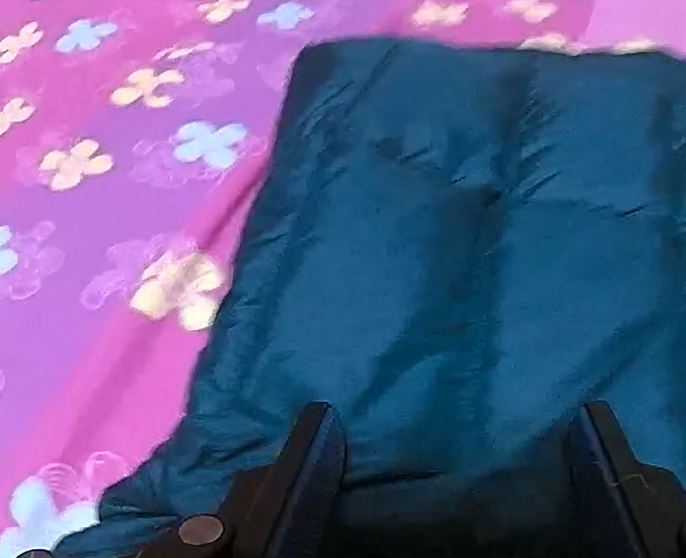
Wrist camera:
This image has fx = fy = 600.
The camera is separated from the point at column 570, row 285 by fifteen centimetres.
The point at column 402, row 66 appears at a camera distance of twenty-one centimetres.
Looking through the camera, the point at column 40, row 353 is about twenty centimetres away.
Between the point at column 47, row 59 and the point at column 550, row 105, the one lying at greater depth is the point at column 47, row 59.
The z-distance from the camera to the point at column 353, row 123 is nineteen centimetres.
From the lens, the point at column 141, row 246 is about twenty-four centimetres away.
